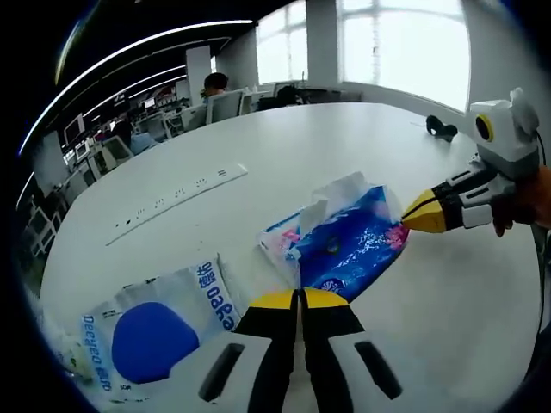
direct distance the surface at x=180, y=243–the surface at x=291, y=69:
3.620 metres
range the surface at x=201, y=336 to the surface at x=232, y=141:
0.457 metres
dist the surface at x=176, y=306 to the surface at x=232, y=241:
0.093 metres
